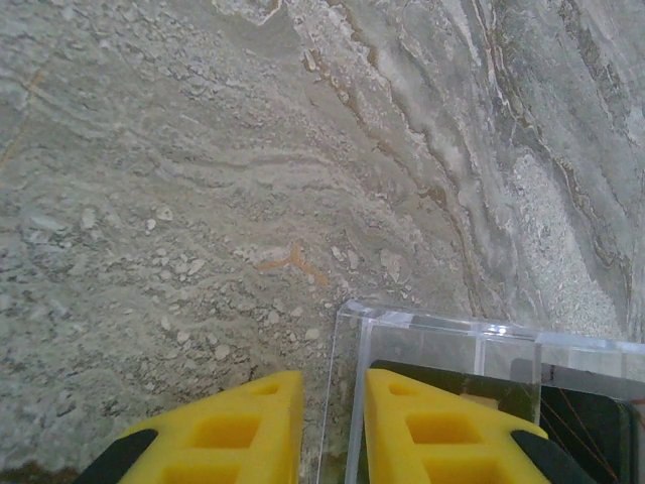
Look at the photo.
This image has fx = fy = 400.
Estimate the distance between the camera and the point at (x=420, y=208). Roughly is fine. Reply in plain English.
Answer:
Around 13 cm.
Find out if the point at (x=164, y=291) is farther than 10 cm from the camera
Answer yes or no.
Answer:
No.
Where along the depth axis is the point at (x=111, y=394), counting from the camera? Roughly is fine. Reply in plain English.
Answer:
Somewhere near 7 cm.
Length of the straight line joining the point at (x=164, y=291) and the point at (x=466, y=286)? Roughly is fine. Reply in plain English.
Answer:
I'd say 11 cm.
Is the point at (x=598, y=322) nearer to the camera than the point at (x=466, y=286), or the other way round? Reply in plain English.
Answer:
The closer one is the point at (x=466, y=286).
Measure the straight-line distance from the point at (x=111, y=394) to the point at (x=420, y=208). Roughly is fine. Reply in plain English.
Answer:
About 10 cm, straight-line.
Length of the straight line joining the point at (x=598, y=322) and the point at (x=449, y=245)? Roughly is fine. Reply in plain English.
Answer:
I get 15 cm.
